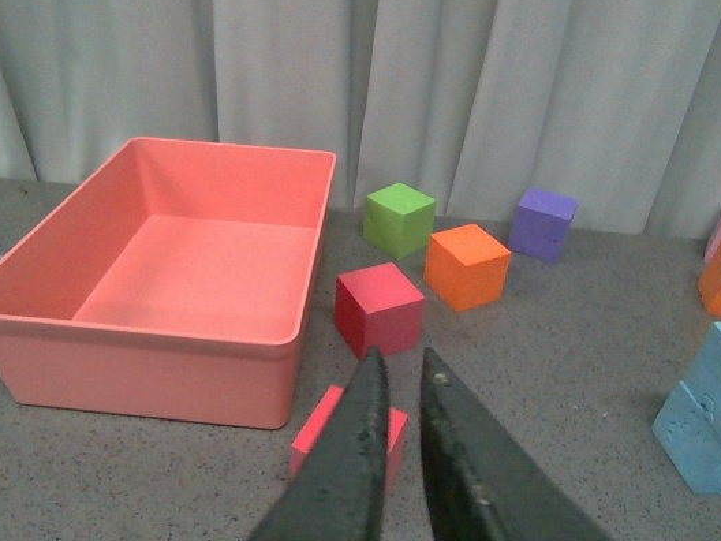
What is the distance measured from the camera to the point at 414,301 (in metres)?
0.477

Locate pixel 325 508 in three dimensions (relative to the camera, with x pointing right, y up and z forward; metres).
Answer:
(-0.004, -0.027, 0.063)

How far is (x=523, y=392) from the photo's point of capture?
479 mm

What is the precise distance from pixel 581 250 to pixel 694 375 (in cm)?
30.6

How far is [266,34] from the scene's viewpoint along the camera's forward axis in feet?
2.047

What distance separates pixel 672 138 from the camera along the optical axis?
2.169 feet

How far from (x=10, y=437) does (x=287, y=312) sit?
0.253 meters

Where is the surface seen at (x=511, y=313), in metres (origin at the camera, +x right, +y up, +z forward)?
(0.157, -0.045, 0.572)

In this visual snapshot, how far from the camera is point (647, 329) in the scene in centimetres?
56.7

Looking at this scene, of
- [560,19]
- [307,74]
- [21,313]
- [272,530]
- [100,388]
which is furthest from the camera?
[307,74]

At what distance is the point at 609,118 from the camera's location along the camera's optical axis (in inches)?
25.68

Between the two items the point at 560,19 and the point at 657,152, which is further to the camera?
the point at 657,152

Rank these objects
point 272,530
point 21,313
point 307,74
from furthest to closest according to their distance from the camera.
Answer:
point 307,74, point 21,313, point 272,530

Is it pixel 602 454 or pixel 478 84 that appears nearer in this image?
pixel 602 454

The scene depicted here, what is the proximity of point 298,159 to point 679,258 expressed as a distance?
0.490 meters

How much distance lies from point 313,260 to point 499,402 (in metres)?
0.199

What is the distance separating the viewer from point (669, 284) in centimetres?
64.2

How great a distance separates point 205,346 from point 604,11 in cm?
55.0

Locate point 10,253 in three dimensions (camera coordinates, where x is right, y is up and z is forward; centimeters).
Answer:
(-27.2, 1.3, 41.2)

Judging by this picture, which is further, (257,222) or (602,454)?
(257,222)

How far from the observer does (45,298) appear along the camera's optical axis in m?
0.460

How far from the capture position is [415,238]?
2.118ft

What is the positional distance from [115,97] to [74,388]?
441mm
